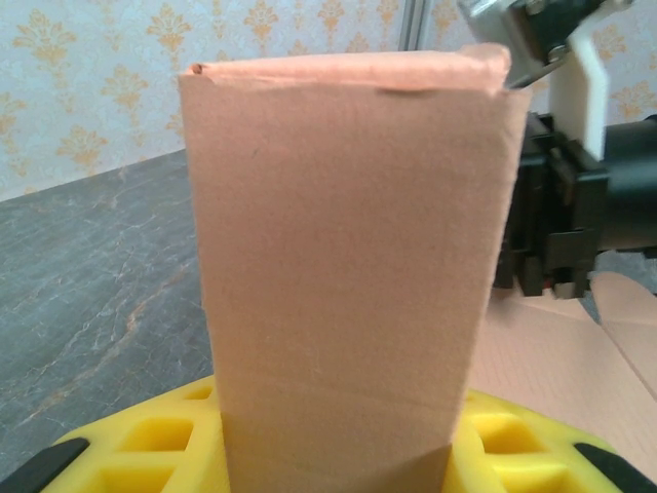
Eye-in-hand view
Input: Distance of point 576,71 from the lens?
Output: around 14.9 centimeters
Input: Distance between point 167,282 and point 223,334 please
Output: around 34.9 centimeters
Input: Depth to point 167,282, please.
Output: around 38.0 centimeters
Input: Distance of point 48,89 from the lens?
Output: around 46.0 centimeters
